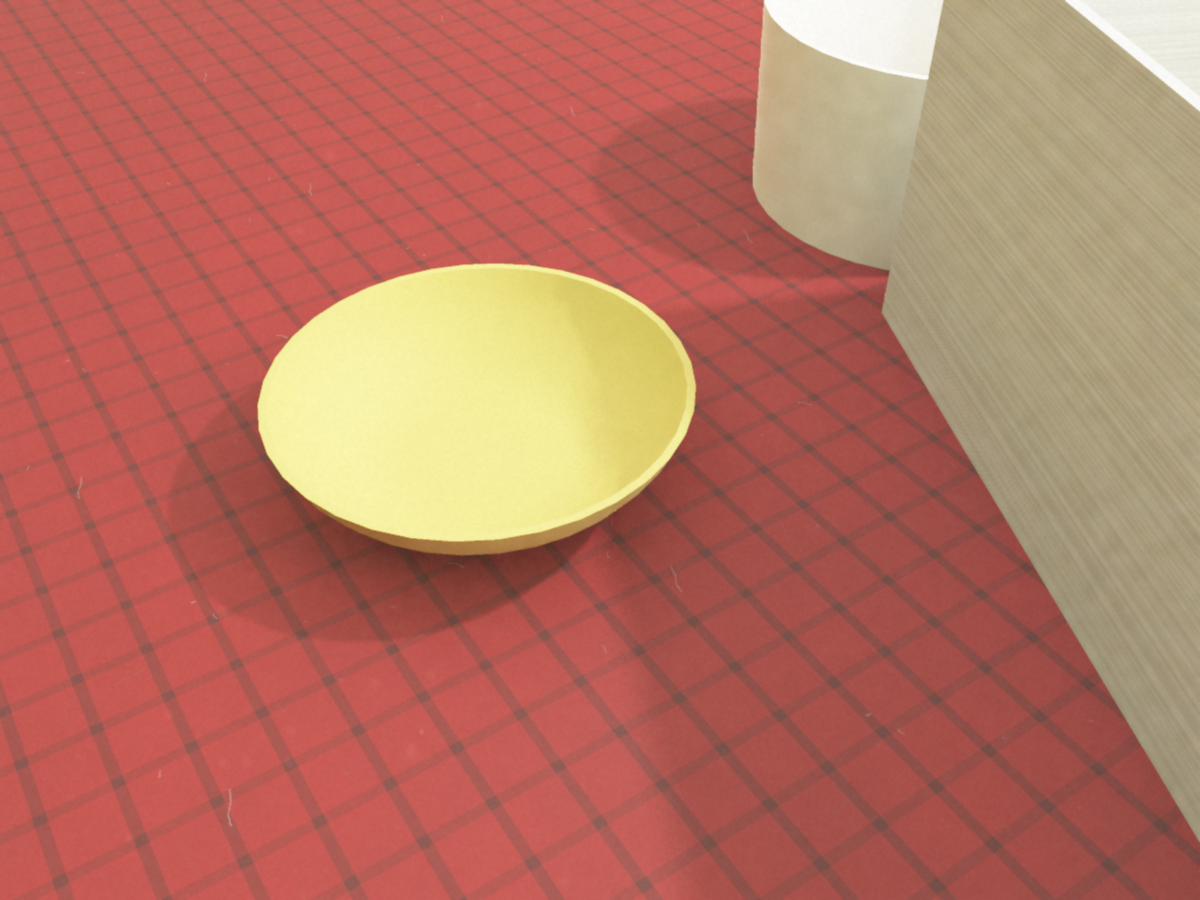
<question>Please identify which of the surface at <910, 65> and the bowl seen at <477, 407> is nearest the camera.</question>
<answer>the bowl seen at <477, 407></answer>
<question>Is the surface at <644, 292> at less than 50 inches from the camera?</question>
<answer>yes</answer>
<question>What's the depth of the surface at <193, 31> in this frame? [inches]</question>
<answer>30 inches</answer>
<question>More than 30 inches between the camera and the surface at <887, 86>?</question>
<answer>no</answer>
